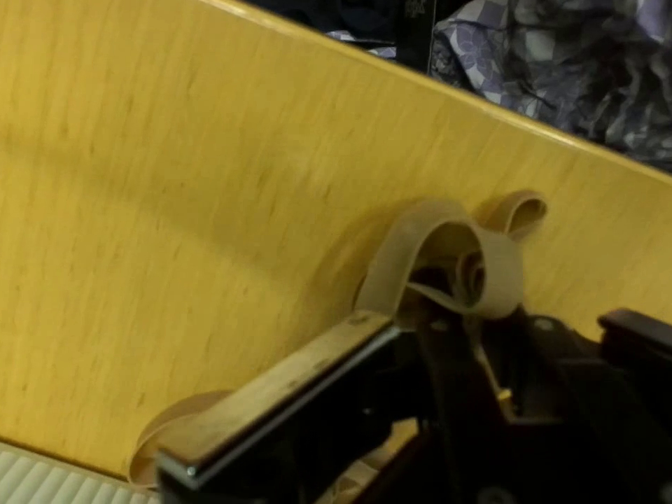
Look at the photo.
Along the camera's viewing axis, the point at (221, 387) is 19.1 centimeters out.
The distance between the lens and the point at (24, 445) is 20.8 centimeters.
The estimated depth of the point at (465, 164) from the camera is 15.3 centimeters.
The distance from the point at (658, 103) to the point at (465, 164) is 13.4 centimeters.
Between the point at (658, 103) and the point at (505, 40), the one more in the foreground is the point at (658, 103).
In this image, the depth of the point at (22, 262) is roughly 17.6 centimeters.
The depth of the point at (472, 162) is 15.3 centimeters.
